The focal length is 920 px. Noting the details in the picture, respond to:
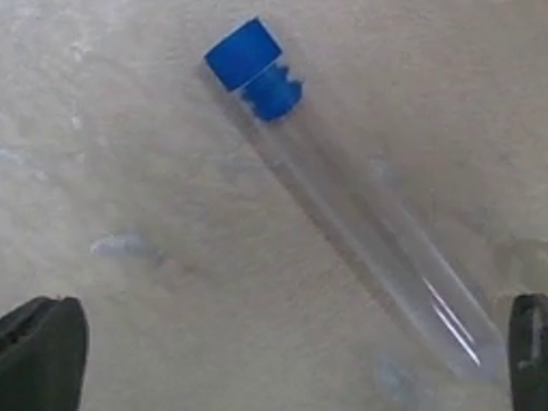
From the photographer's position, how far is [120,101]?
0.174 meters

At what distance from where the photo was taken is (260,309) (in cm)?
18.3

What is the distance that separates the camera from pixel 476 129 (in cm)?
18.4

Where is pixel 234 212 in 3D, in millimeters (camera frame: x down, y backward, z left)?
(1, -180, 7)

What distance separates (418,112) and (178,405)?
75mm

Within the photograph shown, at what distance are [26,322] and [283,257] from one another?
6.4 centimetres

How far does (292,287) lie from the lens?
18.3 cm

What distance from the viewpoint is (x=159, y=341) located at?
0.596ft

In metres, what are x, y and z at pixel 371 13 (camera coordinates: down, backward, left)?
(-0.038, -0.178, -0.019)

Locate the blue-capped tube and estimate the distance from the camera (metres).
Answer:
[352, 208], 0.183 metres

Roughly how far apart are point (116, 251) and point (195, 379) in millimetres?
30

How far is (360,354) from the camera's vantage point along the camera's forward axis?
0.613 feet

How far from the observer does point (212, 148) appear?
7.00 inches

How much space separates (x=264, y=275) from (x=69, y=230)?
1.50 inches

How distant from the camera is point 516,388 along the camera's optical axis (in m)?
0.146
